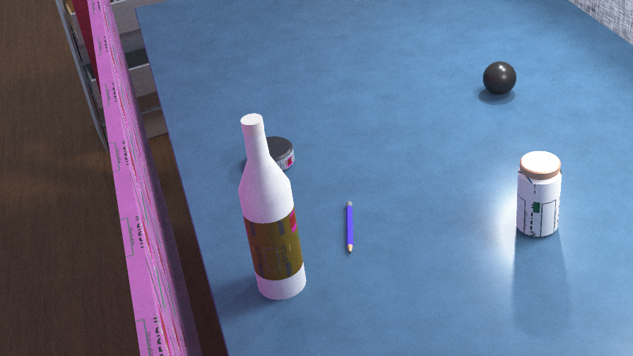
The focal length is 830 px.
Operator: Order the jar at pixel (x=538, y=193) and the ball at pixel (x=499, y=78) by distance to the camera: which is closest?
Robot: the jar
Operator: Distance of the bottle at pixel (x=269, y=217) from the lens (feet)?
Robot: 3.9 feet
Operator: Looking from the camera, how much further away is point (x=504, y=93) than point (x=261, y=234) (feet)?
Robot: 1.5 feet
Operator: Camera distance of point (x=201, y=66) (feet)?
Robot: 6.4 feet
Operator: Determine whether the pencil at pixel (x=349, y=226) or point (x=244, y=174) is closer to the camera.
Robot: point (x=244, y=174)
